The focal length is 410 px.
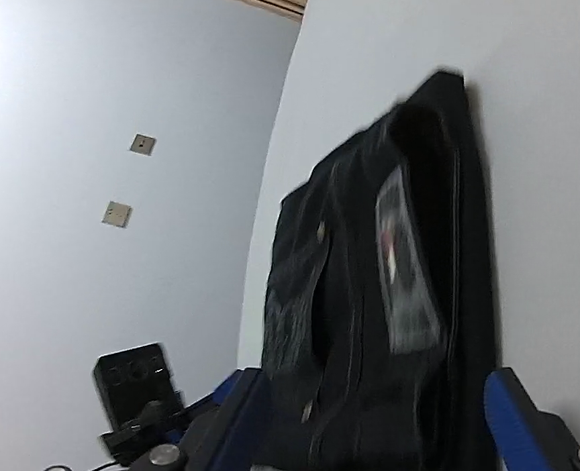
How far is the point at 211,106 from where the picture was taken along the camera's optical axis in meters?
1.75

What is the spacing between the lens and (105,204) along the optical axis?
55.09 inches

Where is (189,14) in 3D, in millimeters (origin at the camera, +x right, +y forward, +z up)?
(-589, 1961, 1176)

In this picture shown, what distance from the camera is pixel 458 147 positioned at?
0.20 metres

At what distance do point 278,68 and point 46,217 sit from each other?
1.31 meters

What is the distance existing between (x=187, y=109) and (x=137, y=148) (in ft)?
0.97

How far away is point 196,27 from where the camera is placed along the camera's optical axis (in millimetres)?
1939

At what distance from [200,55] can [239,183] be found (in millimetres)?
751

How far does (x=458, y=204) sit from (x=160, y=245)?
1.34 meters

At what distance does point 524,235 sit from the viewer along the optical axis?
0.514 ft

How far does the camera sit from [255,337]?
524 millimetres

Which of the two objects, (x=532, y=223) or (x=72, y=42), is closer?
(x=532, y=223)

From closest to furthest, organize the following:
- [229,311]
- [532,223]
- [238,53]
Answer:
[532,223] → [229,311] → [238,53]

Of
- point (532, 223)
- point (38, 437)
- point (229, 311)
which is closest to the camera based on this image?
point (532, 223)

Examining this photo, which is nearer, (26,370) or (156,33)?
(26,370)

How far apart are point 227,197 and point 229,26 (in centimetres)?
107.2

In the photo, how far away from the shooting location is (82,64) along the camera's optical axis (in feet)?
5.29

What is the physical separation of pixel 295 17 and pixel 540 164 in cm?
240.1

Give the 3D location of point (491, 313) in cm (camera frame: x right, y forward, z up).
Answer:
(8.5, 15.9, -3.3)

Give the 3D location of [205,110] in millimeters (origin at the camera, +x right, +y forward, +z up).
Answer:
(-383, 1722, 539)

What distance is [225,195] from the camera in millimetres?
1586

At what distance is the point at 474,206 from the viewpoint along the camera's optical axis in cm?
18.1

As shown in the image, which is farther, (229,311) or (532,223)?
(229,311)
